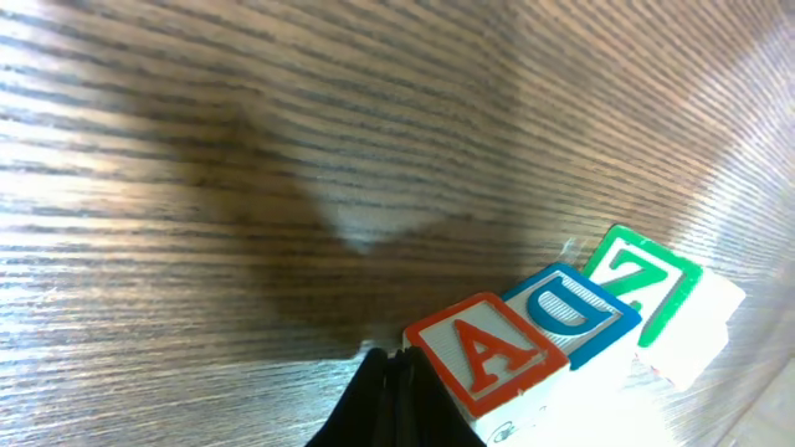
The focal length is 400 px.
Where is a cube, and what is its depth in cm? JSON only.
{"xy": [501, 366], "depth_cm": 9.2}
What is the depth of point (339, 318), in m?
0.09
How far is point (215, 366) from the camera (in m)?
0.08
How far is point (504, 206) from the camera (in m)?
0.10
